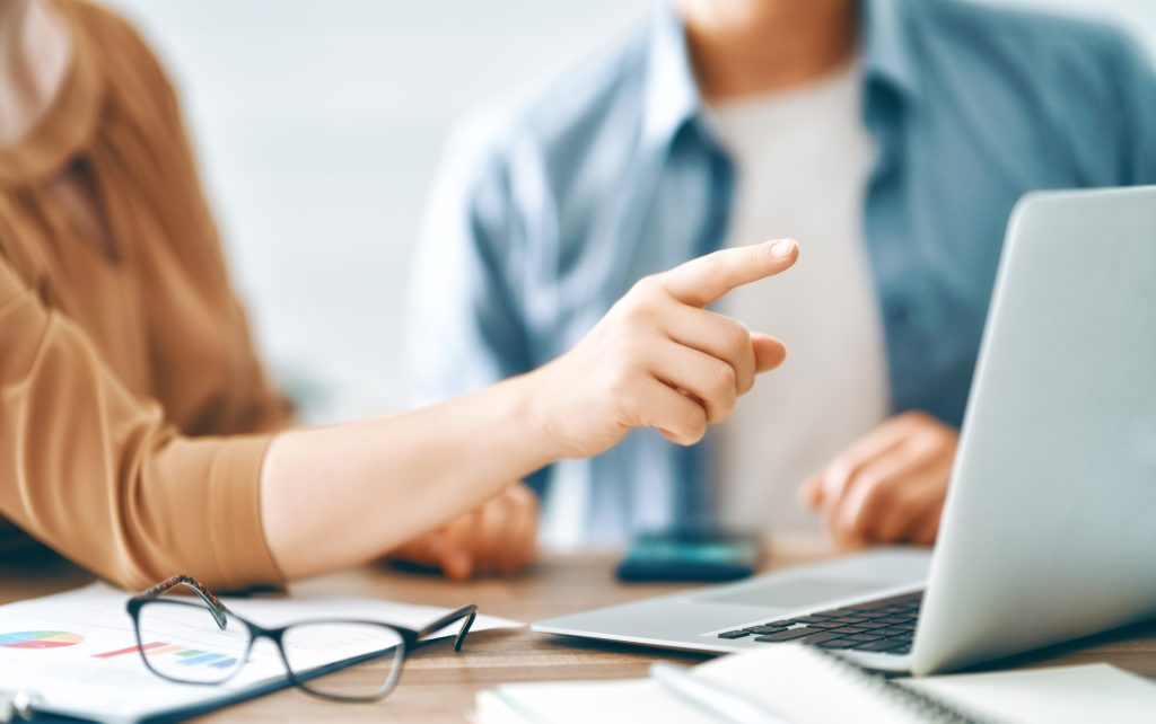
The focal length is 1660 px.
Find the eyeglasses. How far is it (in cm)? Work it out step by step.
Location: (295, 644)
Edge pixels: (136, 630), (458, 647)
Apparent size = √((458 − 136)² + (647 − 630)²) = 322 px
Actual size ≈ 14.4 cm
Depth = focal length × actual size / apparent size = 1660 × 14.4 / 322 = 74.2 cm
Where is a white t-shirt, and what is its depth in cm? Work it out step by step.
Location: (802, 301)
Edge pixels: (790, 527), (815, 84)
Apparent size = √((815 − 790)² + (527 − 84)²) = 444 px
Actual size ≈ 36.3 cm
Depth = focal length × actual size / apparent size = 1660 × 36.3 / 444 = 135.7 cm
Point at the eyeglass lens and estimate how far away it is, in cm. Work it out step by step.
Location: (355, 646)
Edge pixels: (282, 647), (400, 664)
Apparent size = √((400 − 282)² + (664 − 647)²) = 119 px
Actual size ≈ 5.3 cm
Depth = focal length × actual size / apparent size = 1660 × 5.3 / 119 = 73.9 cm
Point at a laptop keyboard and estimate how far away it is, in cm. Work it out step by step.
Location: (847, 626)
Edge pixels: (719, 637), (918, 617)
Apparent size = √((918 − 719)² + (637 − 617)²) = 200 px
Actual size ≈ 9.1 cm
Depth = focal length × actual size / apparent size = 1660 × 9.1 / 200 = 75.5 cm
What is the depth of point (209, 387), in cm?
109.6
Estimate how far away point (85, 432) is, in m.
0.860
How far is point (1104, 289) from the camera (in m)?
0.637
